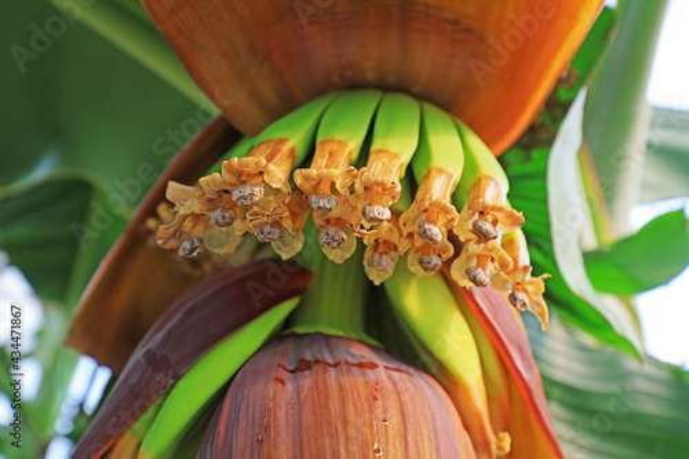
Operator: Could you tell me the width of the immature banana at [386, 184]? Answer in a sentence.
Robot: To fit around the immature banana at [386, 184], the fingers should spread 2.2 cm.
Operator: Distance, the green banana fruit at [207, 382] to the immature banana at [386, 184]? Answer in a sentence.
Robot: The actual distance between the green banana fruit at [207, 382] and the immature banana at [386, 184] is close to 11.4 cm.
